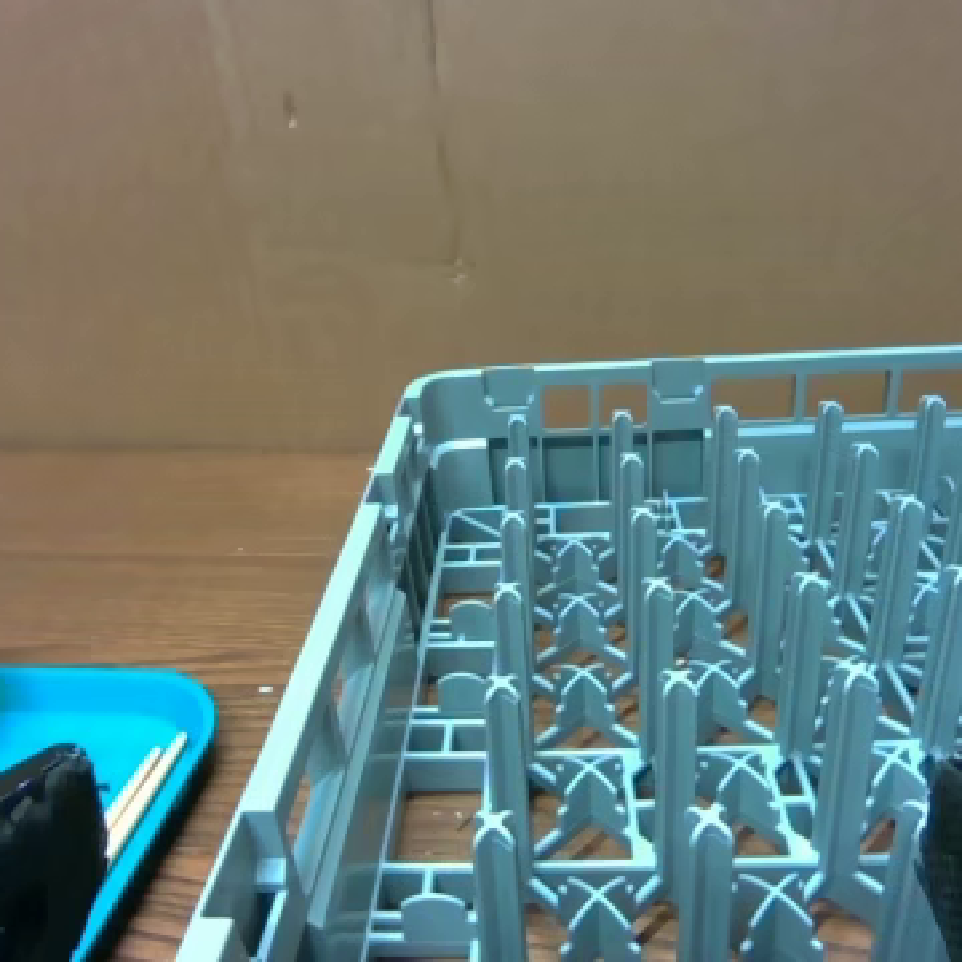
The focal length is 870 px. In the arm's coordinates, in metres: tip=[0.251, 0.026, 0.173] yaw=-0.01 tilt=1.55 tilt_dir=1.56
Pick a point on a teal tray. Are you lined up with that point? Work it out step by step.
Teal tray: at (110, 709)
Spot straight below the gripper: below the picture
Offset right in the picture ≈ -0.195 m
Offset up in the picture ≈ 0.239 m
Picture right, in the arm's axes = (cos(yaw), sin(yaw)) = (cos(-0.01), sin(-0.01)) = (1.000, -0.010)
Picture up, in the arm's axes = (-sin(yaw), cos(yaw)) = (0.010, 1.000)
Move = offset right × picture right + offset up × picture up = -0.195 × (1.000, -0.010) + 0.239 × (0.010, 1.000) = (-0.193, 0.241) m
Goal = tip + move = (0.251, 0.026) + (-0.193, 0.241) = (0.058, 0.267) m
Distance to move = √((-0.193)² + 0.241²) = 0.309 m
Lined up (within 0.02 m)? 0.309 ≥ 0.02, so no
